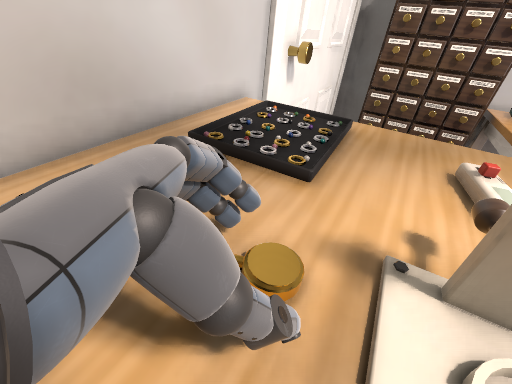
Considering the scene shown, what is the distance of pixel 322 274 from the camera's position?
177 mm

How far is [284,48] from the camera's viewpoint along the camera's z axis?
668mm

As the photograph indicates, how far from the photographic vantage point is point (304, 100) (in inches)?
37.51

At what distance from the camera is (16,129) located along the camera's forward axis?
0.790 ft

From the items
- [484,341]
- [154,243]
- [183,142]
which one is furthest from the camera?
[484,341]

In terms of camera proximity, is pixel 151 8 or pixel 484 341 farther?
pixel 151 8

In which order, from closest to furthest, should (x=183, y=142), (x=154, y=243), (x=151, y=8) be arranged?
(x=154, y=243)
(x=183, y=142)
(x=151, y=8)

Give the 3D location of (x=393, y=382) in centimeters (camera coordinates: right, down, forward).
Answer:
(6.6, 9.1, 11.8)

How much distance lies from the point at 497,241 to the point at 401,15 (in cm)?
131.6

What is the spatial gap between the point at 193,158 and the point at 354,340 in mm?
134

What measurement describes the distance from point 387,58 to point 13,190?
54.75 inches

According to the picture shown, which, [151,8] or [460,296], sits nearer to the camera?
[460,296]

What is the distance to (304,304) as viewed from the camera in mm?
157

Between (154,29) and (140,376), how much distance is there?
382 millimetres

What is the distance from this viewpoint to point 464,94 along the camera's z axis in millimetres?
1078

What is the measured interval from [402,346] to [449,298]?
0.163 ft

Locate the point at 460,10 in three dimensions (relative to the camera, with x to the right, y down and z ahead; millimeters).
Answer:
(804, -714, 972)

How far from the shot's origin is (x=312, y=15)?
74.1cm

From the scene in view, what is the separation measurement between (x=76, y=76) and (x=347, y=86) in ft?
4.992

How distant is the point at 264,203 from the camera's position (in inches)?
9.52

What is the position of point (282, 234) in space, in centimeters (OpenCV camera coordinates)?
(2.2, 3.6, 20.8)

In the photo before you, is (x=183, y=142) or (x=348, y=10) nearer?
(x=183, y=142)

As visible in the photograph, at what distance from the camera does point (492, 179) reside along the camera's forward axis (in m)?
0.279
